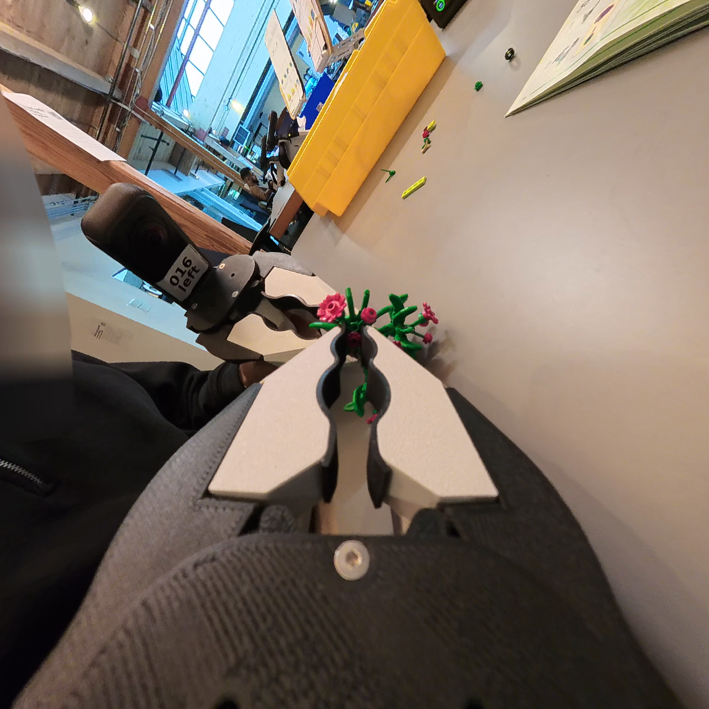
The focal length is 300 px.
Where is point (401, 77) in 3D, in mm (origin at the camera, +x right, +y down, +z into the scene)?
(67, -395, 425)

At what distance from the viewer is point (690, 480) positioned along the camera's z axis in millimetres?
81

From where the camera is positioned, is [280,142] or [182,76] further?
[182,76]

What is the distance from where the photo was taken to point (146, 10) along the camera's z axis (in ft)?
13.107

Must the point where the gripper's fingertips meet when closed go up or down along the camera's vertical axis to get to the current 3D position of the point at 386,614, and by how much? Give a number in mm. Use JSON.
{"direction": "down", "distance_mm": 53}

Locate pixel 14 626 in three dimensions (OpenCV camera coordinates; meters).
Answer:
(-0.200, 0.160, 0.175)

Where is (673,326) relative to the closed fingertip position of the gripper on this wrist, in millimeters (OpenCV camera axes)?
(105, 5, -55)

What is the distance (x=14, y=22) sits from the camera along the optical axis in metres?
2.828

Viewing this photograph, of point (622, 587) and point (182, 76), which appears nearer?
point (622, 587)

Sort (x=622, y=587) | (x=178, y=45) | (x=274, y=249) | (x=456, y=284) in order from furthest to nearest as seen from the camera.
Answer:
1. (x=178, y=45)
2. (x=274, y=249)
3. (x=456, y=284)
4. (x=622, y=587)

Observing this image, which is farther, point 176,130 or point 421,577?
point 176,130

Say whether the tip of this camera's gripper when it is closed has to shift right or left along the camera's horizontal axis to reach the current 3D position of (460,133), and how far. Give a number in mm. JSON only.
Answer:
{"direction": "right", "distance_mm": 102}

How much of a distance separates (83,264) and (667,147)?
17.095ft

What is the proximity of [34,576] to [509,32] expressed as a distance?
1.964 ft

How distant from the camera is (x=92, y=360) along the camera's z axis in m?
0.379

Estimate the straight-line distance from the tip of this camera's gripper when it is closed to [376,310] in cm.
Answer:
12.0

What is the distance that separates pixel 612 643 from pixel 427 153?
39.3 cm

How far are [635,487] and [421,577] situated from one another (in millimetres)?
84

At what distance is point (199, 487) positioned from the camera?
0.214 ft

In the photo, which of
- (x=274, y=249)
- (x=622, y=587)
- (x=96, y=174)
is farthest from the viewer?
(x=96, y=174)

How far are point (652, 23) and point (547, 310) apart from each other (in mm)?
148

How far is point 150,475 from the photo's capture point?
28.3 cm

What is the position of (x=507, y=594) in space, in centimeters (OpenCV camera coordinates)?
(2.4, 3.7, 4.6)

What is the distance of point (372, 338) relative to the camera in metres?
0.120

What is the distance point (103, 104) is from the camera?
13.848ft

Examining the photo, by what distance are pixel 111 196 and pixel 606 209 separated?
0.857ft

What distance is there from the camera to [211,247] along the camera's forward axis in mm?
1800
